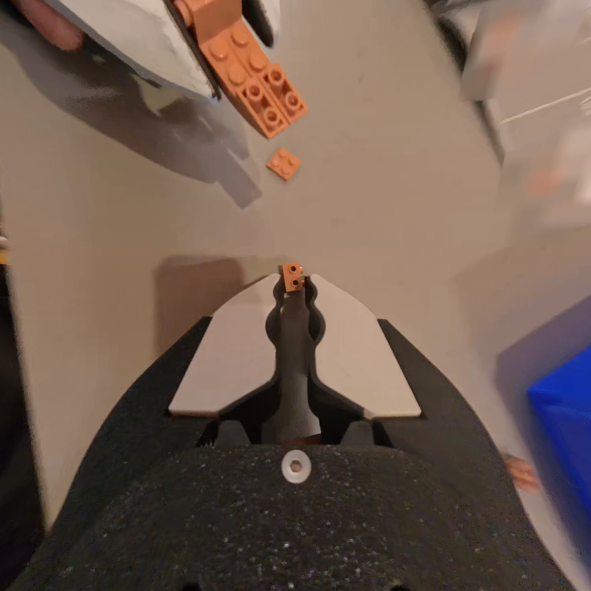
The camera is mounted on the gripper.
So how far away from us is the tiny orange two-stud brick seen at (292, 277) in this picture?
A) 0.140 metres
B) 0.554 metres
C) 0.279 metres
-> A)
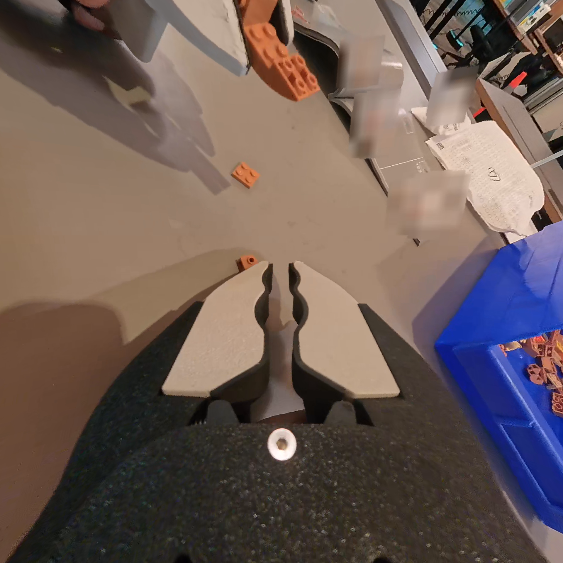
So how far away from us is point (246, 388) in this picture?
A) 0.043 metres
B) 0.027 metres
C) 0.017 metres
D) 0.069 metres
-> D)
